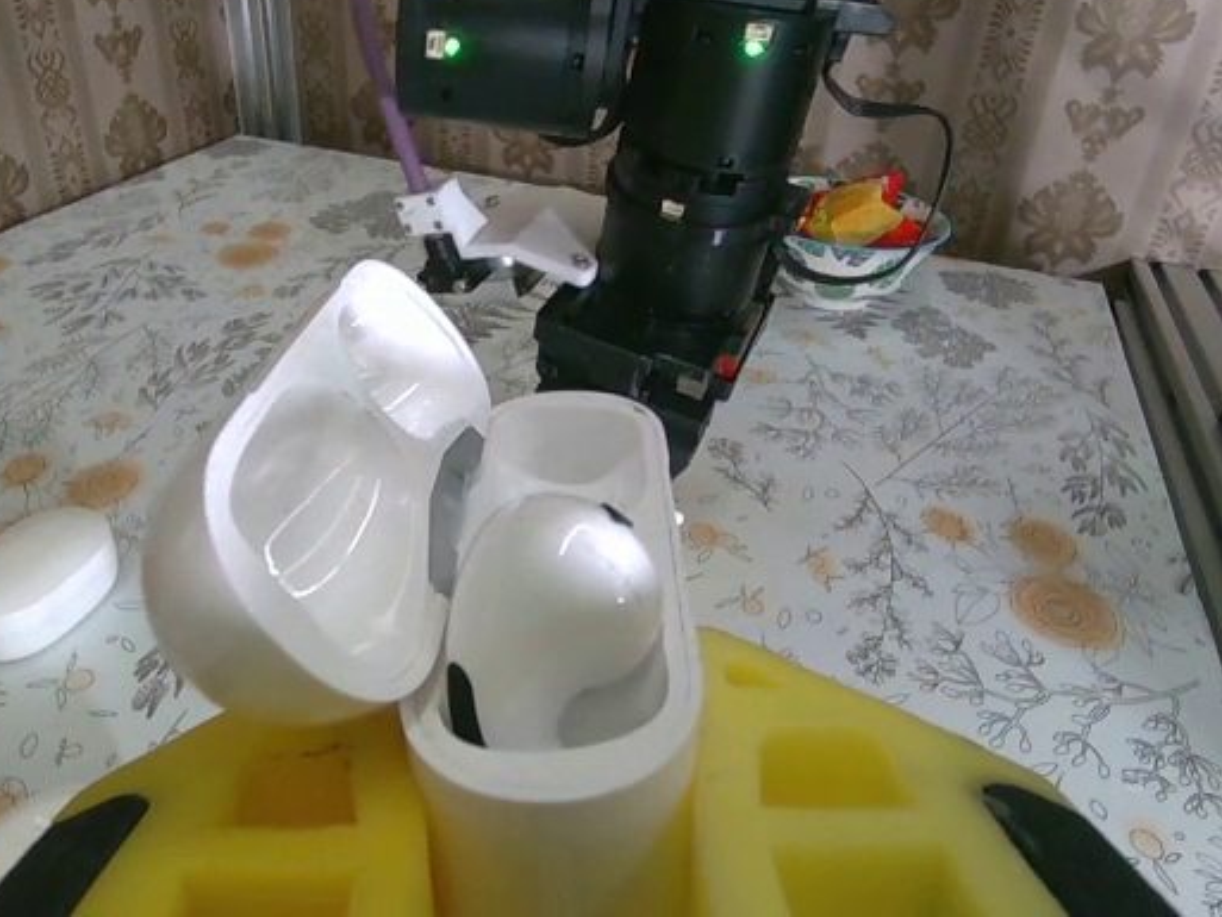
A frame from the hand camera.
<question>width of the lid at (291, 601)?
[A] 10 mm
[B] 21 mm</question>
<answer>B</answer>
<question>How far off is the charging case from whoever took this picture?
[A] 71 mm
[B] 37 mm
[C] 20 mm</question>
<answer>A</answer>
